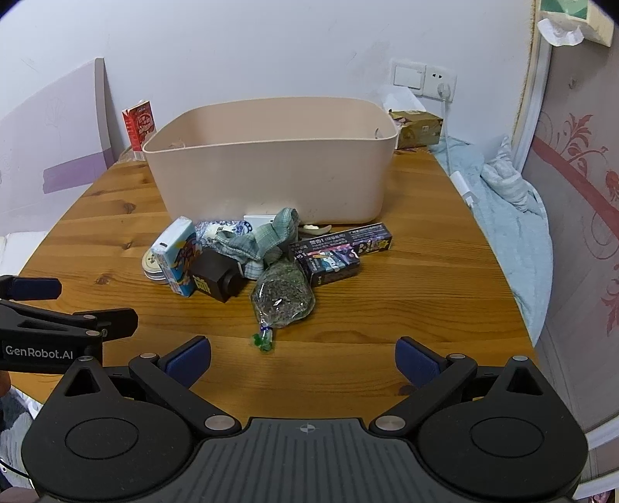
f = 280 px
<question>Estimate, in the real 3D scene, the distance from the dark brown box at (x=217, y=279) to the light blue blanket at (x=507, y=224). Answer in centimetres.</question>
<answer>Around 55.4 cm.</answer>
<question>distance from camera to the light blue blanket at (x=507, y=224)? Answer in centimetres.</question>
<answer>48.6 cm, roughly.</answer>
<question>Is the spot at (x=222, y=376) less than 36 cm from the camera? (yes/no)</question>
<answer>yes</answer>
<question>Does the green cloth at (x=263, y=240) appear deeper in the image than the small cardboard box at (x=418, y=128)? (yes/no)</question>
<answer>no</answer>
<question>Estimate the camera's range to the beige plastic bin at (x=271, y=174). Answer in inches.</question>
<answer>Around 10.9 in.</answer>
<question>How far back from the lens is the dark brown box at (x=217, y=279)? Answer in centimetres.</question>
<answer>I'd estimate 25.1 cm.</answer>
